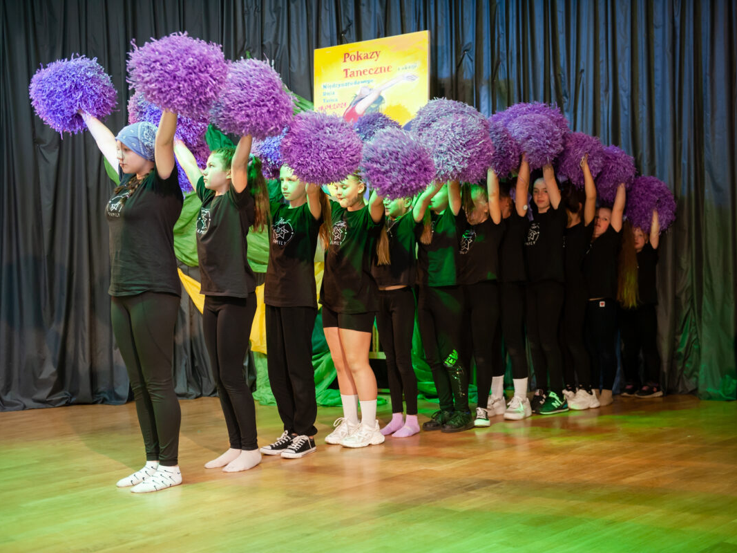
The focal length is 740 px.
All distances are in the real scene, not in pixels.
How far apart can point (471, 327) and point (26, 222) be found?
3.66 meters

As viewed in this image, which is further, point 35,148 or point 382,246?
point 35,148

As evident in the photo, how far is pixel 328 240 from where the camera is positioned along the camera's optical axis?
382 centimetres

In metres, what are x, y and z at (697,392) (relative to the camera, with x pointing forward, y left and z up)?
(5.23, -2.35, -0.83)

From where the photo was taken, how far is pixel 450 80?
18.9 ft

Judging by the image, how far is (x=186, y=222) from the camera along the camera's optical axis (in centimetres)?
582

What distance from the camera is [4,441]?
169 inches

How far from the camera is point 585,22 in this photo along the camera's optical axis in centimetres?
548

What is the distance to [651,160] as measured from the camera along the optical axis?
536 centimetres

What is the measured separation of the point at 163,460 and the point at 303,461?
693mm

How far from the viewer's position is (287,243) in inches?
143

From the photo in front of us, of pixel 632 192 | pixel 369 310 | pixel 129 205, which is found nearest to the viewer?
pixel 129 205

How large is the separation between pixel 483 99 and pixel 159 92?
11.2 feet

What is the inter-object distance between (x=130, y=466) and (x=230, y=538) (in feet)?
4.30

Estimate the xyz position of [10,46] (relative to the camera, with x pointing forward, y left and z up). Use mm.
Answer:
(5849, 2826, 1811)

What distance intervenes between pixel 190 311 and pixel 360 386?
262 cm

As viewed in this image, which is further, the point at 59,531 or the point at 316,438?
the point at 316,438

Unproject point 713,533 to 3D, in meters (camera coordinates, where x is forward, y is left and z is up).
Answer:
(2.35, -1.11, -0.83)

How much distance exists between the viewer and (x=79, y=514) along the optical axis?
8.97 ft

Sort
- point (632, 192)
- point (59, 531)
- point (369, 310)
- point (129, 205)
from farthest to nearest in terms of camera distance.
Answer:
1. point (632, 192)
2. point (369, 310)
3. point (129, 205)
4. point (59, 531)

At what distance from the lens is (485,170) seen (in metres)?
3.98

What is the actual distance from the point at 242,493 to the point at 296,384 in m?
0.79

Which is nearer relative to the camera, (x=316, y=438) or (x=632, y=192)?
(x=316, y=438)
